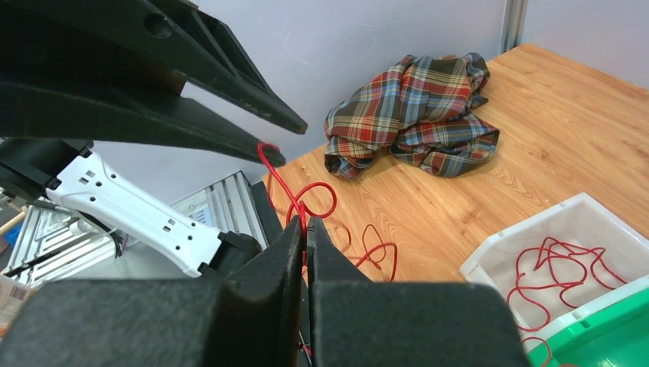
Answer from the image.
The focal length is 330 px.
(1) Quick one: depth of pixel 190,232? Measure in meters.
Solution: Depth: 0.417 meters.
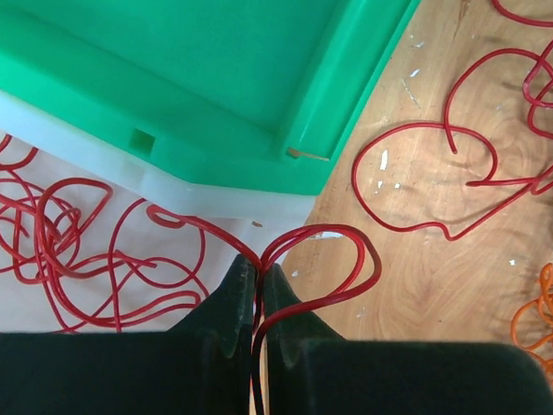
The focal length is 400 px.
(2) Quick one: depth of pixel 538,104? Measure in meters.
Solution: Depth: 0.169 meters.
